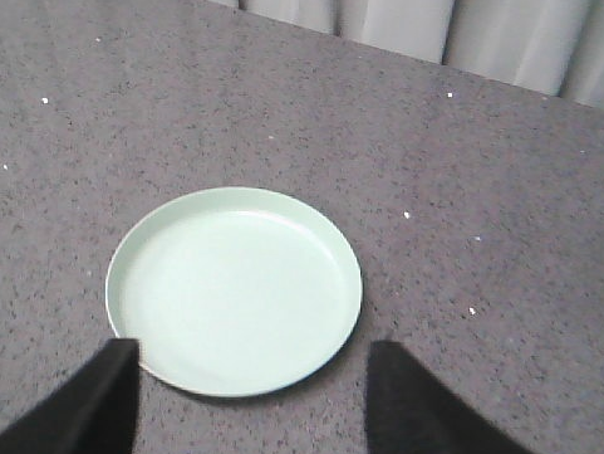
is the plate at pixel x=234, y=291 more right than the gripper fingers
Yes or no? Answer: no
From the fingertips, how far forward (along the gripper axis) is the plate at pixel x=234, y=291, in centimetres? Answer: Still 31.3 cm.
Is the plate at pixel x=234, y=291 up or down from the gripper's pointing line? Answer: The gripper should go down.
